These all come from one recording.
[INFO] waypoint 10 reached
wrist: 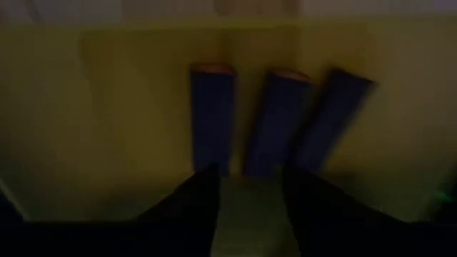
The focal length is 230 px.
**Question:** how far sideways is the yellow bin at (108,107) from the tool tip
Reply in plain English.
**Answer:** Roughly 89 millimeters left for the yellow bin at (108,107).

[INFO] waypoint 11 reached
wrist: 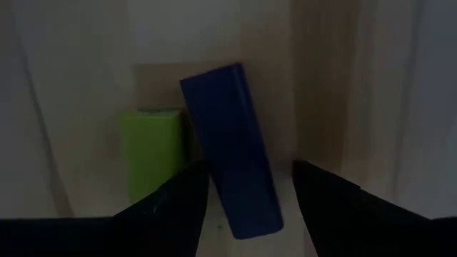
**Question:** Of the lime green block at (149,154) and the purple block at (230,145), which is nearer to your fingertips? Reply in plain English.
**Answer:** The purple block sits closer.

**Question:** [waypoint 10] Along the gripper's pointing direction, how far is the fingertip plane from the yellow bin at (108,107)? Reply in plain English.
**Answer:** About 46 millimeters along the axis.

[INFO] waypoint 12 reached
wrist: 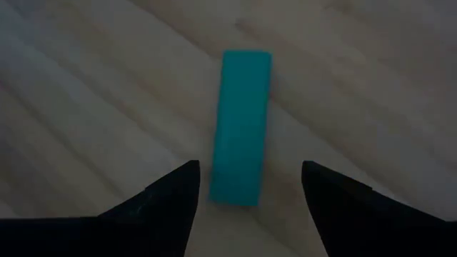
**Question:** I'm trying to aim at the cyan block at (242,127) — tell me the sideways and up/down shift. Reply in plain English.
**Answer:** Slide 5 millimeters left and 15 millimeters up.

